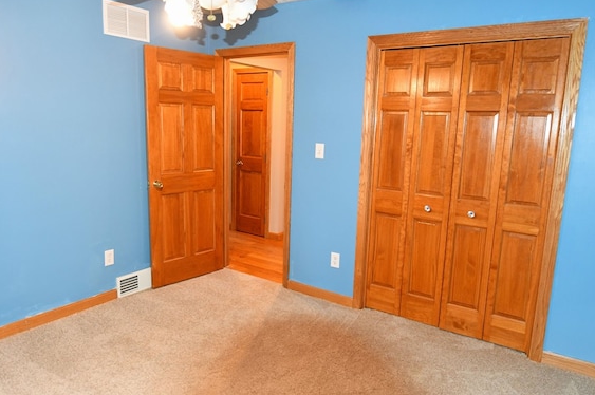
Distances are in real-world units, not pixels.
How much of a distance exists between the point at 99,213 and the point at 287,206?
151 cm

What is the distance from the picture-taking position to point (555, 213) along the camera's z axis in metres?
2.46

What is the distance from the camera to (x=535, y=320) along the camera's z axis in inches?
103

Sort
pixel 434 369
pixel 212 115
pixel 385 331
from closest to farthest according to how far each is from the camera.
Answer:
pixel 434 369, pixel 385 331, pixel 212 115

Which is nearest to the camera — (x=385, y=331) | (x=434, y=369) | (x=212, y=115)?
(x=434, y=369)

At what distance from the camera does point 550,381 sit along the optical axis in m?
2.41

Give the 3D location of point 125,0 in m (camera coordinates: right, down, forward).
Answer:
(-1.29, -1.48, 3.08)

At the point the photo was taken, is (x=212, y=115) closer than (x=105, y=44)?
No

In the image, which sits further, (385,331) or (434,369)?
(385,331)

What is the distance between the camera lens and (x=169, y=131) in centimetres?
344

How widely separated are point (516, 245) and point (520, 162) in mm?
543

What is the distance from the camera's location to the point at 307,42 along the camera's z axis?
10.8 ft

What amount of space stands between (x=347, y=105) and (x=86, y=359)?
247cm

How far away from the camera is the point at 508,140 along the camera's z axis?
2.60 metres

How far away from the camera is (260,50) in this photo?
3575mm

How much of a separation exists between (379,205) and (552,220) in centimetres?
114

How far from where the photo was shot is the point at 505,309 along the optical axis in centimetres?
275

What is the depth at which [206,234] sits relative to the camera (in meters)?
3.88

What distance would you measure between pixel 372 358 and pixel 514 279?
1071 mm

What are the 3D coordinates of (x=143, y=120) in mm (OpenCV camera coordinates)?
(-1262, -626, 3358)

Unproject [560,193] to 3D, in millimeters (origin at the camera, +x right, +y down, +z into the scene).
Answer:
(1568, -22, 2429)

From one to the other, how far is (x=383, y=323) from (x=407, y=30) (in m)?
2.13

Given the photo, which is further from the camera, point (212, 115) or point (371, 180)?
point (212, 115)
